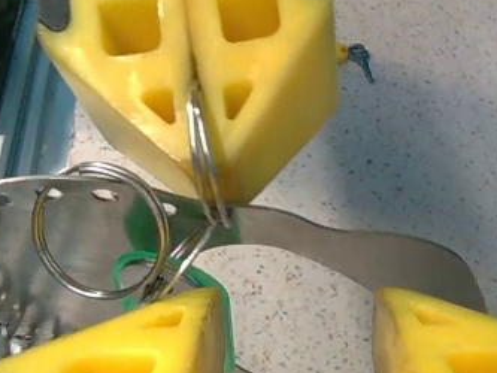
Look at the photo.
Which way should the camera pan to bring the green key tag at pixel 141,255 to the middle of the frame: left or right? -> Left
A curtain is raised over the photo from its bottom edge. Which of the green key tag at pixel 141,255 or the silver key at pixel 358,54 gets covered first? -> The green key tag
Consider two claims. First: the green key tag at pixel 141,255 is farther from the lens than the silver key at pixel 358,54. Second: the silver key at pixel 358,54 is farther from the lens than the green key tag at pixel 141,255. Which one is wrong, the second claim or the first claim? -> The first claim
If a flashlight at the green key tag at pixel 141,255 were aimed straight at the silver key at pixel 358,54, which way across the photo would its beam point, right or left? -> Right
